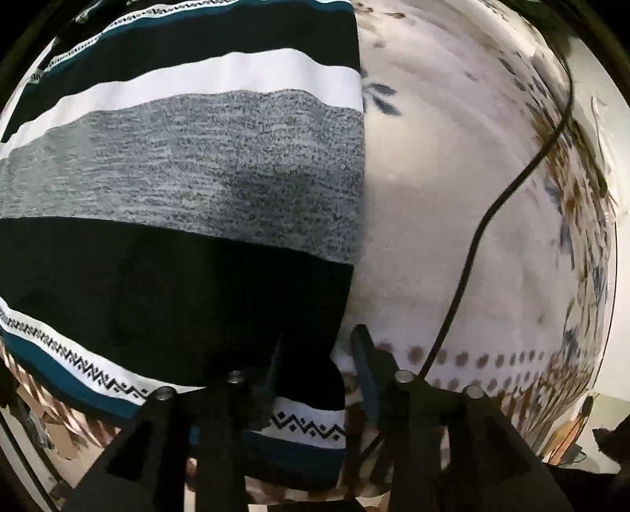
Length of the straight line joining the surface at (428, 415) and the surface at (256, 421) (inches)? ~2.2 inches
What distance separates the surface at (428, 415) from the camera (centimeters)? ~5.5 centimeters
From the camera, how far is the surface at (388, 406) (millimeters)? ~64 millimeters
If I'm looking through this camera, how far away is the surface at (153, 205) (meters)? ~0.107 meters
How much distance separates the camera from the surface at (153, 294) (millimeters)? ~106 millimeters
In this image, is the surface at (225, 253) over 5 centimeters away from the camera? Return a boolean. true
